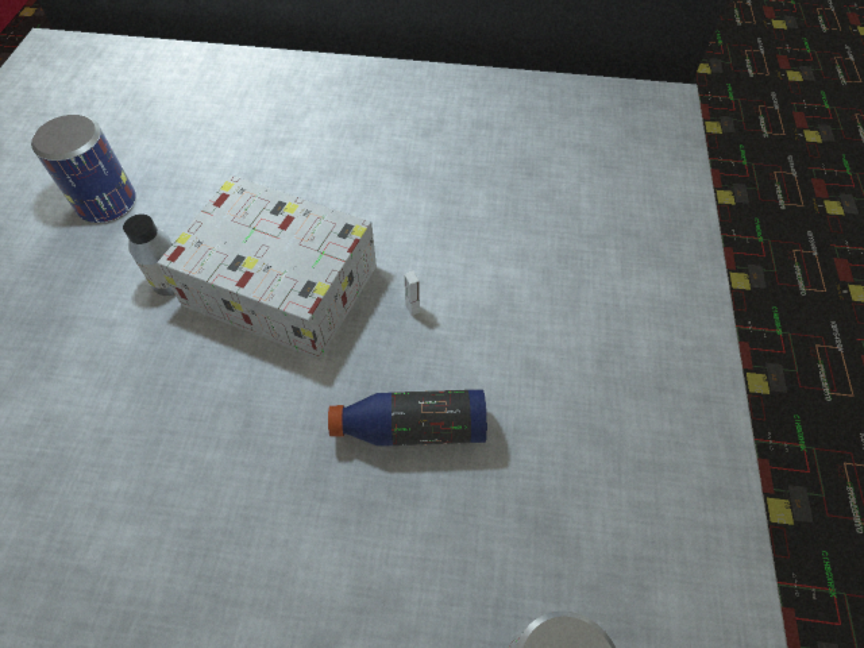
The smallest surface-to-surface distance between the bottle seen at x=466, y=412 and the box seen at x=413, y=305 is 10.9 cm.
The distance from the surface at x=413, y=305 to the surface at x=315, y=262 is 11.8 cm.
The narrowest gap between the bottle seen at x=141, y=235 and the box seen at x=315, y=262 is 1.2 cm.
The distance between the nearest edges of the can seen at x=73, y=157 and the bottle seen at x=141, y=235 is 10.5 cm.
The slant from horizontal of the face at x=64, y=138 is 0°.
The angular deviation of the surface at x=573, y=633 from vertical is 90°.
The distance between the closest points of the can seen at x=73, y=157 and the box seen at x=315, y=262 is 14.3 cm.
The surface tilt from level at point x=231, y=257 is 0°.
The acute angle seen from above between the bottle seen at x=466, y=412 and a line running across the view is 2°.
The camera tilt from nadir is 33°.
